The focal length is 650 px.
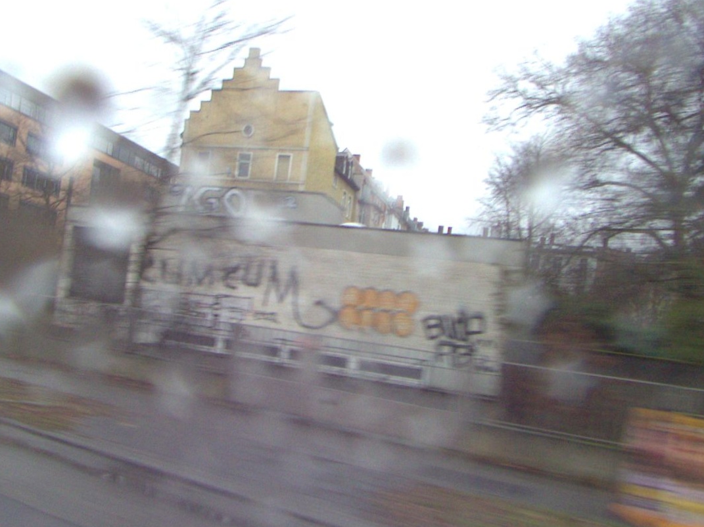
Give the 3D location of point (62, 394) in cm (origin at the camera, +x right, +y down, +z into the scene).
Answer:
(-437, 190, 925)

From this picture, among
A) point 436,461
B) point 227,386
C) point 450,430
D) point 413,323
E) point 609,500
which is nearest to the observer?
point 609,500

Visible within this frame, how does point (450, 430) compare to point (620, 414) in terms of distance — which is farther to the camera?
point (620, 414)

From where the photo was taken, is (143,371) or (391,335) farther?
(391,335)

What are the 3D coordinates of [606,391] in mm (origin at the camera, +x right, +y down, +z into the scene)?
(3921, 1938, 10453)

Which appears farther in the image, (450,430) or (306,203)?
(306,203)

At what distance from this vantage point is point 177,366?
1104cm

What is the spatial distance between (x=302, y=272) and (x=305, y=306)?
3.98ft

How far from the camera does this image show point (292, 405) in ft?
33.3

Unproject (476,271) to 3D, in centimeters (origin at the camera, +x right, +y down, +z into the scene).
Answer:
(410, 30, 2247)

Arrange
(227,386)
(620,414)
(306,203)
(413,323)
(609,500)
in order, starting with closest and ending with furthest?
(609,500), (227,386), (620,414), (413,323), (306,203)

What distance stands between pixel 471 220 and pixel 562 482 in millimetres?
48599

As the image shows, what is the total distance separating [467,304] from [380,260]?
3.34 m

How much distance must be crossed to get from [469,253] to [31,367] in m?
14.8

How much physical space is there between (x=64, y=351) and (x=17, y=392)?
3.34m

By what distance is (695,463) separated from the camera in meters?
4.66

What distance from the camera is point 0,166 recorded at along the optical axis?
30.1 metres

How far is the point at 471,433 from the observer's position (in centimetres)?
881

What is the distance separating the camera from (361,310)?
23.3m

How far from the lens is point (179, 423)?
28.0 feet

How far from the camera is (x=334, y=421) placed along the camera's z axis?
9.81 meters

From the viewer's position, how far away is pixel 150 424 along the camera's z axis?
326 inches

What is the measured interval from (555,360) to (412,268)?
488 inches
